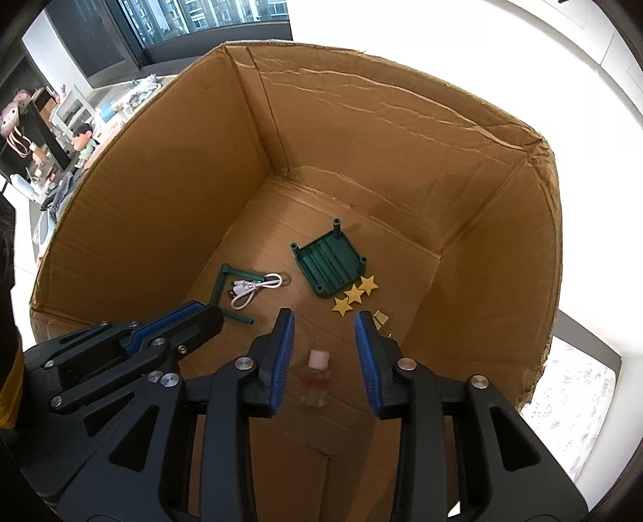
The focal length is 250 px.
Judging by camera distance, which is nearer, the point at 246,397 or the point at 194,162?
the point at 246,397

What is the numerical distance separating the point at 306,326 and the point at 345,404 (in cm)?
9.8

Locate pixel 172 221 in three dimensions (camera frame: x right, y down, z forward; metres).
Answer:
(-0.152, -0.033, 0.216)

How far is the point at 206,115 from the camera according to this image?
0.187 m

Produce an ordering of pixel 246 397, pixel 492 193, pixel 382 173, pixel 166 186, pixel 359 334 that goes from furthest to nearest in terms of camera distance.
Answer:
1. pixel 382 173
2. pixel 166 186
3. pixel 492 193
4. pixel 359 334
5. pixel 246 397

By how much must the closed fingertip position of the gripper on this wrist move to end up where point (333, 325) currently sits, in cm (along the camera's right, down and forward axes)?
(0.9, 4.0, 13.1)

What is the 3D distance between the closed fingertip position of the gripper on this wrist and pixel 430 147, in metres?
0.146

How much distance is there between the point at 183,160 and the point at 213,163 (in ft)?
0.129

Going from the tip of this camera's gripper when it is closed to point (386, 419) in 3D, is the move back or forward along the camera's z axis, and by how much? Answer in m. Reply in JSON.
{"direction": "back", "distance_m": 0.063}

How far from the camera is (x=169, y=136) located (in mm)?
165

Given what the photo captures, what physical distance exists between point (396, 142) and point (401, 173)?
1.44 inches

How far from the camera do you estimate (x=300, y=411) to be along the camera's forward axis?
23.0 cm

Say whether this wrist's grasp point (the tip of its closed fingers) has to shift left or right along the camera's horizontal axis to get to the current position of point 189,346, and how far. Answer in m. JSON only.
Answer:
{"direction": "left", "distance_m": 0.069}

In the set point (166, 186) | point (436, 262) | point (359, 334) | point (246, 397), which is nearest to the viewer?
point (246, 397)

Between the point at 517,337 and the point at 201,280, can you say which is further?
the point at 201,280

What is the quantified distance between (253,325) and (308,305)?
6.7 cm

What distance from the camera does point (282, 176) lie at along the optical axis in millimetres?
327

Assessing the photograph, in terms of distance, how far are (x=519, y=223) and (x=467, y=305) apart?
0.066 meters

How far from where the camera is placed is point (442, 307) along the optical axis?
0.194 metres

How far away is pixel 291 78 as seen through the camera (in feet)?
0.560

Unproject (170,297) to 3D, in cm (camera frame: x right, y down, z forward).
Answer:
(-18.5, 5.2, 25.5)

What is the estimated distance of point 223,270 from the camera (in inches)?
11.03

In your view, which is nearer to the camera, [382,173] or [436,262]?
[382,173]

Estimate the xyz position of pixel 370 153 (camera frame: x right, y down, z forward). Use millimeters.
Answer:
(42, -92, 212)

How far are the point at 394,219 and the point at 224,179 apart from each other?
20.0cm

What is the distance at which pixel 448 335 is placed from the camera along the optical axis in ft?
0.506

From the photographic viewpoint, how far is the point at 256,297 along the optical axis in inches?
10.85
